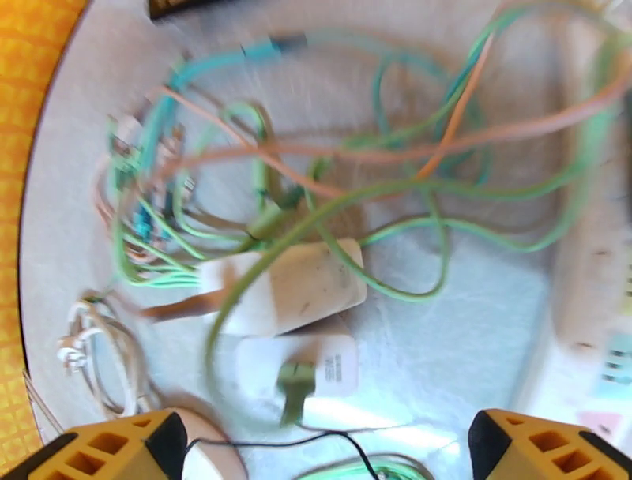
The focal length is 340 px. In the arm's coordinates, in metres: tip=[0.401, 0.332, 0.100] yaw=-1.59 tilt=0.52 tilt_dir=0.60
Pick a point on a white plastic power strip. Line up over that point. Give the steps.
White plastic power strip: at (577, 382)
Where the gripper would land: (383, 339)
Error right in the image ≈ 0.105 m
Error up in the image ≈ -0.013 m
Image right, in the arm's axes = (cos(yaw), sin(yaw)) = (cos(-1.59), sin(-1.59)) = (-0.019, -1.000)
Image up, in the arm's axes = (-sin(yaw), cos(yaw)) = (1.000, -0.019)
Move = error right × image right + error up × image up = 0.105 × (-0.019, -1.000) + (-0.013) × (1.000, -0.019) = (-0.015, -0.105) m
Goal = tip + move = (0.401, 0.332) + (-0.015, -0.105) = (0.386, 0.227) m
Length of the move = √((-0.015)² + (-0.105)²) = 0.106 m
Lined up to begin with (within 0.02 m)? 0.106 ≥ 0.02, so no
